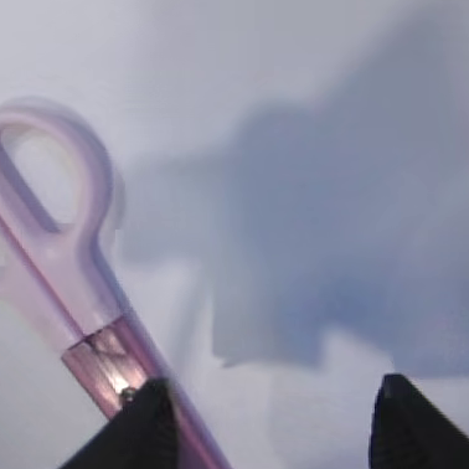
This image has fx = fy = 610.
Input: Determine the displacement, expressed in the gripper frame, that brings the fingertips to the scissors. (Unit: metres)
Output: Left by 0.053 meters, up by 0.008 meters, forward by 0.039 meters
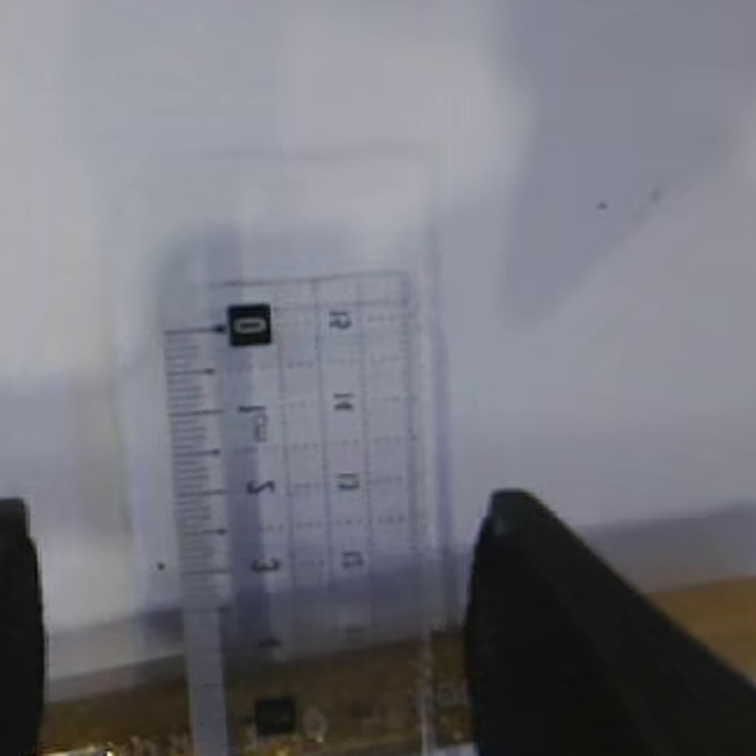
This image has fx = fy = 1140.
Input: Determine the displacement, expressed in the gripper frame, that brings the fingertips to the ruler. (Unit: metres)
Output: Right by 0.008 meters, down by 0.024 meters, forward by 0.027 meters
